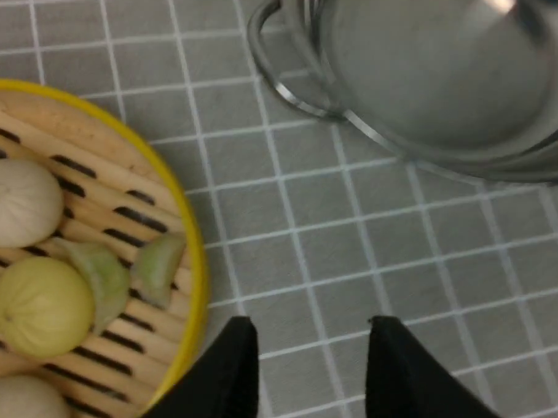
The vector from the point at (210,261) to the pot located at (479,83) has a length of 20.8 centimeters.
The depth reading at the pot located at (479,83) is 36.1 centimeters.
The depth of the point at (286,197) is 33.3 centimeters.
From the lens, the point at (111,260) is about 29.8 centimeters away.
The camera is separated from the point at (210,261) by 32.0 centimeters.
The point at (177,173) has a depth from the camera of 33.1 centimeters.
